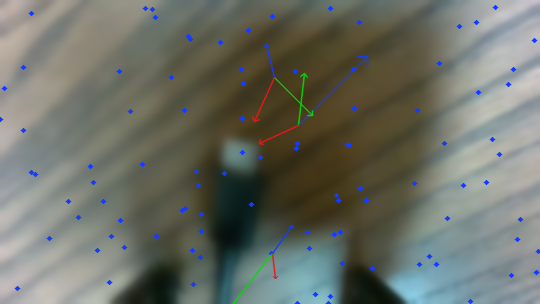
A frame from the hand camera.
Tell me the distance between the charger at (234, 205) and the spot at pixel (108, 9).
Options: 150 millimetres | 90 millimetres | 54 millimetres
54 millimetres

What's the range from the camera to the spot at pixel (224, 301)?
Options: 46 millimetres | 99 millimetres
99 millimetres

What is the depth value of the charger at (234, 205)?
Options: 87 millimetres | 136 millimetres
87 millimetres

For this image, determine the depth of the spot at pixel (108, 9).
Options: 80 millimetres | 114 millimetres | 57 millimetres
80 millimetres

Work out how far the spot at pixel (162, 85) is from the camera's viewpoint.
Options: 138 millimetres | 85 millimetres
85 millimetres

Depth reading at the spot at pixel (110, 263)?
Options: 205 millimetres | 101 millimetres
101 millimetres

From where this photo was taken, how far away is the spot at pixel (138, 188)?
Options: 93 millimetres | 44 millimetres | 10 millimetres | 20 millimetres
93 millimetres

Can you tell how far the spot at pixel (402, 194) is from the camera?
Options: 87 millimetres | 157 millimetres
87 millimetres

